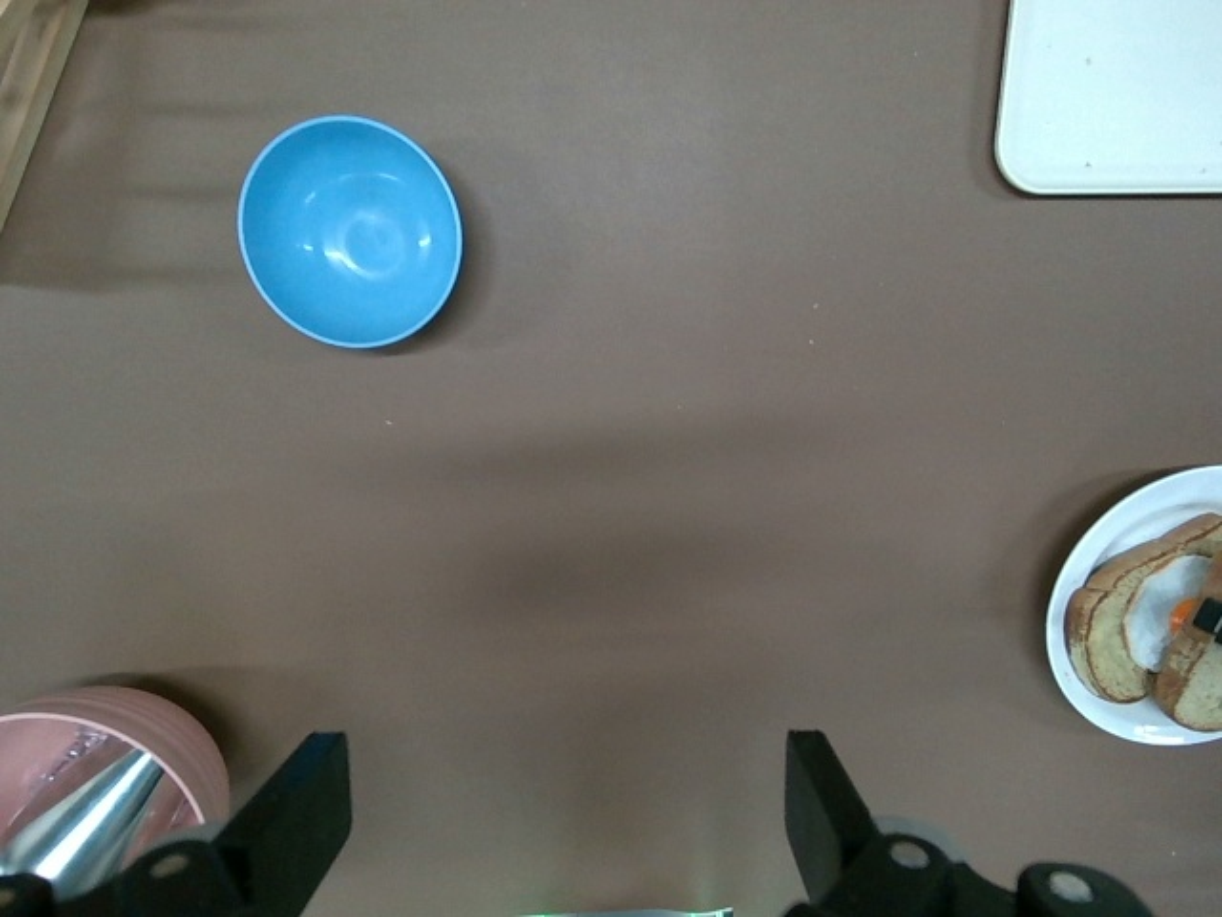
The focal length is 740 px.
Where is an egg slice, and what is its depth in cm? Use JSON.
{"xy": [1148, 621], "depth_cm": 51.1}
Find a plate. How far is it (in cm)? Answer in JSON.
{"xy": [1152, 511], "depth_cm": 51.7}
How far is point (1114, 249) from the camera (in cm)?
49.4
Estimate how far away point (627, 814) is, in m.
0.590
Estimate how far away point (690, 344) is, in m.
0.506
